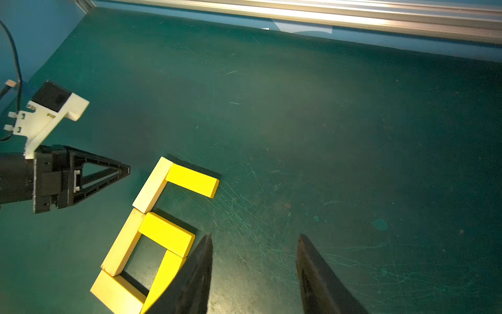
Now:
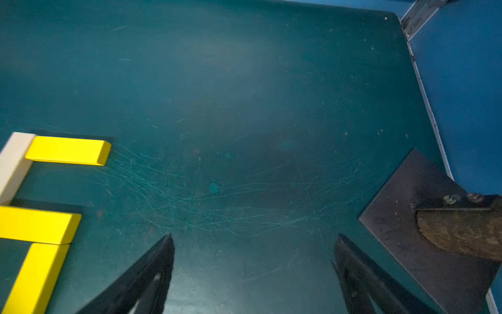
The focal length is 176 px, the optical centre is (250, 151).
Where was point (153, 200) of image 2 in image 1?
[247, 241]
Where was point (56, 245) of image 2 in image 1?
[181, 257]
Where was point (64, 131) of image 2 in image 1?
[187, 161]
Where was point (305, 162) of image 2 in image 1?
[400, 250]
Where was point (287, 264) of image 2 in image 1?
out of view
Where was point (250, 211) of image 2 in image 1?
hidden
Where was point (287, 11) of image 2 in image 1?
[400, 64]
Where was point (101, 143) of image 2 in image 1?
[215, 181]
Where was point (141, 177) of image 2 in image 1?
[239, 217]
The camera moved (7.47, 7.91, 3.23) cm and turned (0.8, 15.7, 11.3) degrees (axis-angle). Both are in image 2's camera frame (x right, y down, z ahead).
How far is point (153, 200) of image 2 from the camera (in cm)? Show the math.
In image 1: (247, 241)
Lens distortion: small, but non-square pixels can throw off triangulation
Depth by eye ≈ 22.9 cm
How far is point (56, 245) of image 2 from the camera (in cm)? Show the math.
In image 1: (181, 257)
Lens distortion: small, but non-square pixels can throw off triangulation
Depth by eye ≈ 19.7 cm
